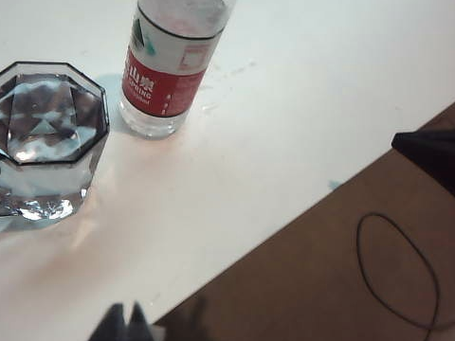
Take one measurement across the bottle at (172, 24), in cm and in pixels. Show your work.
Actual size ≈ 6.1 cm
Edge pixels: (134, 17), (220, 34)
Size in the image = √((220 − 134)² + (34 − 17)²) = 88 px
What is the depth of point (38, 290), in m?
0.301
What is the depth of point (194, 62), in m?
0.315
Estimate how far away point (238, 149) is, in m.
0.406
